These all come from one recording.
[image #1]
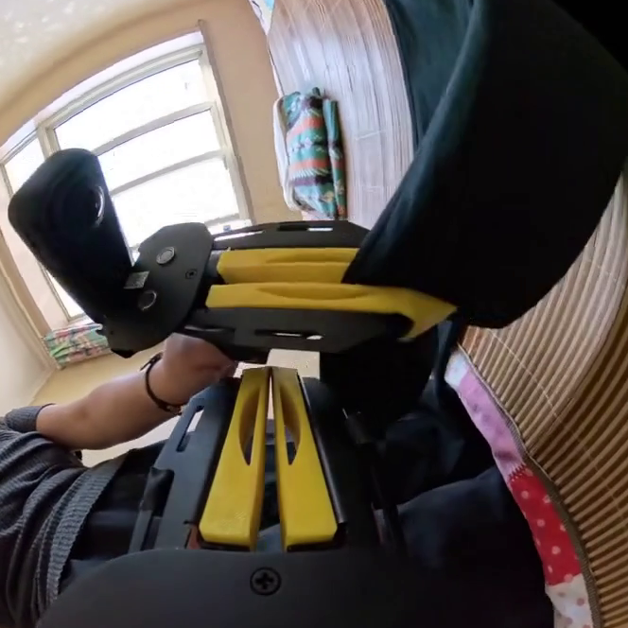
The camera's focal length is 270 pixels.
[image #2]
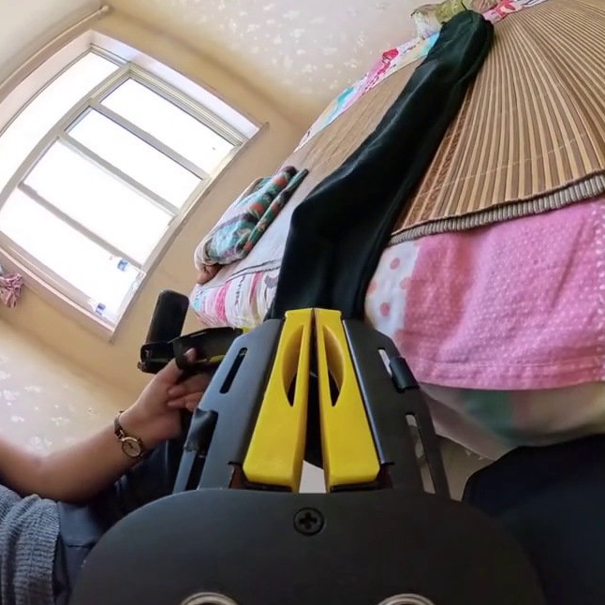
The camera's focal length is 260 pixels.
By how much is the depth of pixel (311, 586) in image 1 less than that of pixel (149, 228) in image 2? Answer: 2.100 metres
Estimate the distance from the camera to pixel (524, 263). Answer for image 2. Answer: 0.121 metres
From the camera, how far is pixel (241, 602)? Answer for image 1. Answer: 0.027 metres
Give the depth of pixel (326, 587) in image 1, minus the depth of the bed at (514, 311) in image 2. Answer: -0.087 metres
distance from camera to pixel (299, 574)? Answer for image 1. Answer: 0.035 metres
